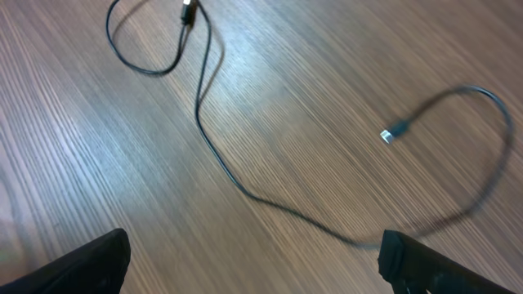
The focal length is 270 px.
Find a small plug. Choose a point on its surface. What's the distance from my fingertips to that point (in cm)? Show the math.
Where the fingertips would meet: at (258, 243), depth ≈ 9.5 cm
Small plug: at (398, 129), depth ≈ 24.6 cm
Ahead = object depth − fingertip depth = 24.6 − 9.5 = 15.1 cm
Right of the fingertips ≈ 13.1 cm
Down from the fingertips ≈ -5.1 cm
Distance = √(ahead² + right² + down²) = √(15.1² + 13.1² + (-5.1)²) = 20.6 cm
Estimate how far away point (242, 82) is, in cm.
28.0
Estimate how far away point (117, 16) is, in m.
0.317
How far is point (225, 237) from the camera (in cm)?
26.9
